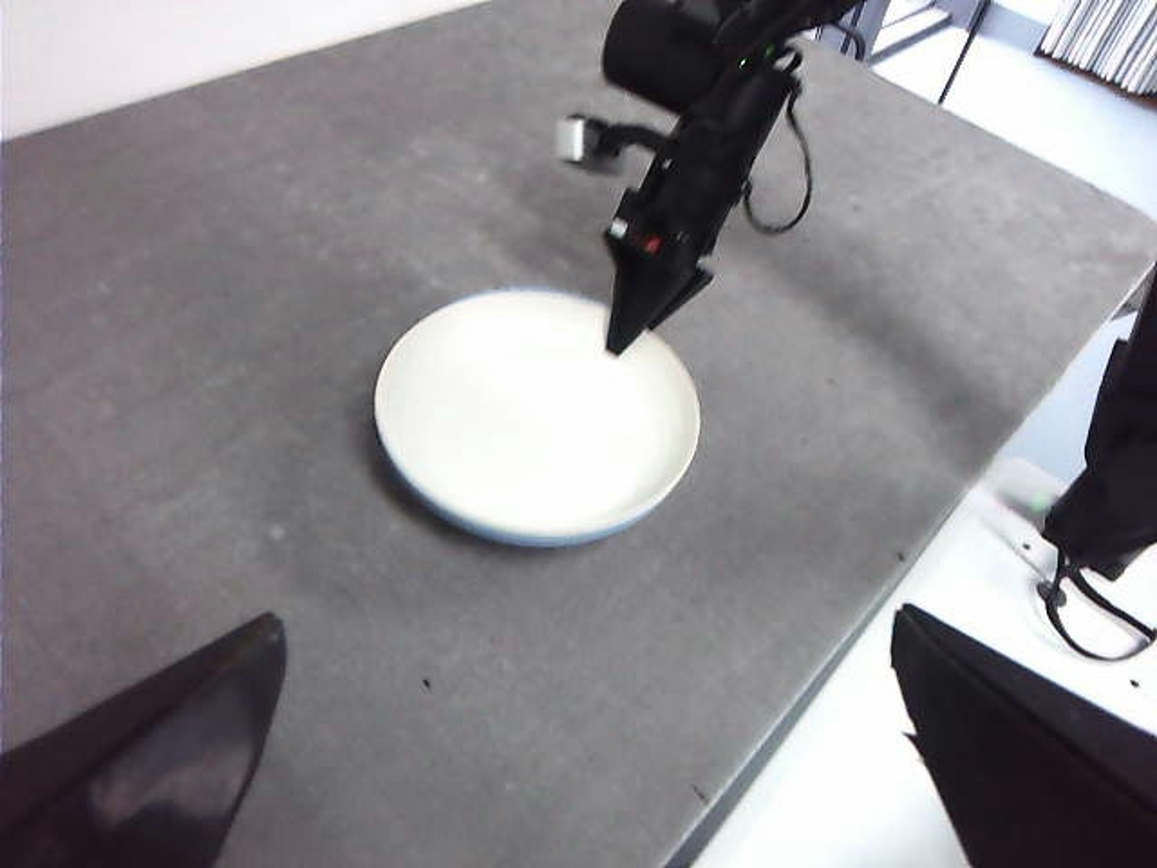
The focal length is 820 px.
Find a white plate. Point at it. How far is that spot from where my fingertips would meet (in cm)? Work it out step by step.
Where the fingertips would meet: pixel (598, 632), depth: about 12.3 cm
White plate: pixel (536, 438), depth: about 56.8 cm
Forward = object depth - fingertip depth = 56.8 - 12.3 = 44.5 cm
Right of the fingertips: about -4.0 cm
Down from the fingertips: about -2.7 cm
Total distance = sqrt(forward^2 + right^2 + down^2) = sqrt(44.5^2 + (-4.0)^2 + (-2.7)^2) = 44.8 cm
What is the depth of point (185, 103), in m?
0.784
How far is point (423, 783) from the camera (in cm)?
42.2
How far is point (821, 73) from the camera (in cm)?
101.1
